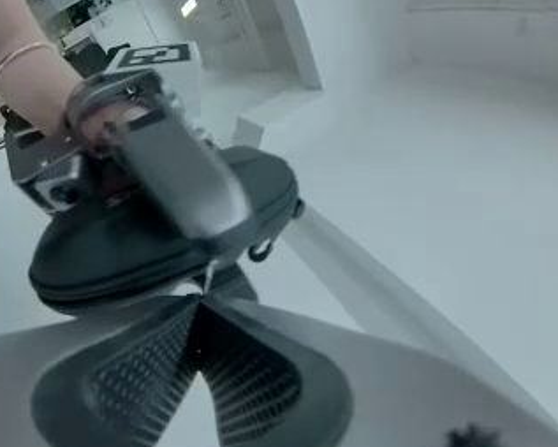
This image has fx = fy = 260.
Question: What's the depth to the spot at x=164, y=55 in feet?
Answer: 0.5 feet

Question: Check if the spot at x=233, y=219 is closer to camera than the spot at x=317, y=136. Write 1 for yes and 0 for no.
Answer: 1

Question: Give me the range from the camera to the spot at x=342, y=18. [feet]
Answer: 5.0 feet

Question: is the camera less than 9 feet away from the spot at x=303, y=34
Write 1 for yes and 0 for no.
Answer: 1

Question: Estimate the distance between the camera and the spot at x=183, y=148. [feet]
Answer: 0.3 feet

Question: The spot at x=317, y=136 from the spot at x=303, y=34, distance in feet?
Answer: 2.2 feet

